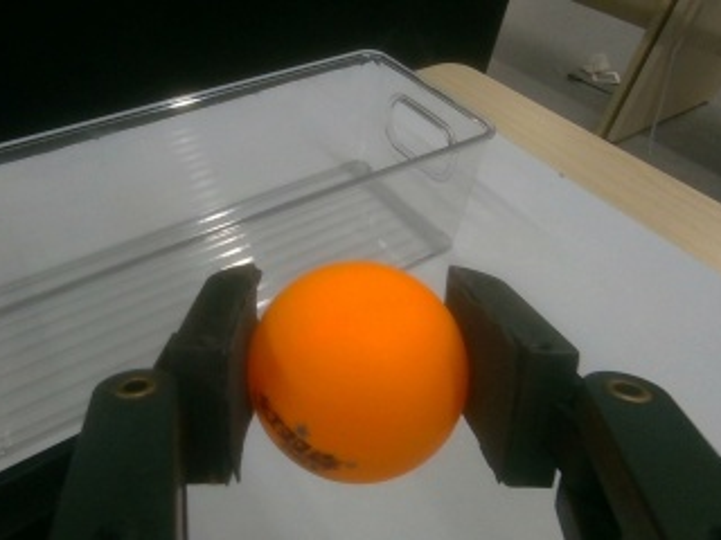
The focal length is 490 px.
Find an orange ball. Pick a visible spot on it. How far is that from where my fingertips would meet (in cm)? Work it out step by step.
Where the fingertips would meet: at (344, 298), depth: about 11.2 cm
Orange ball: at (357, 370), depth: about 7.5 cm
Ahead = object depth - fingertip depth = 7.5 - 11.2 = -3.7 cm
Right of the fingertips: about -0.1 cm
Down from the fingertips: about 0.9 cm
Straight-line distance = sqrt(ahead^2 + right^2 + down^2) = sqrt((-3.7)^2 + (-0.1)^2 + 0.9^2) = 3.8 cm
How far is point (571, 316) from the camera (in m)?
0.241
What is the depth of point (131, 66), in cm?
94.9
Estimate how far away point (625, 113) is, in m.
1.468
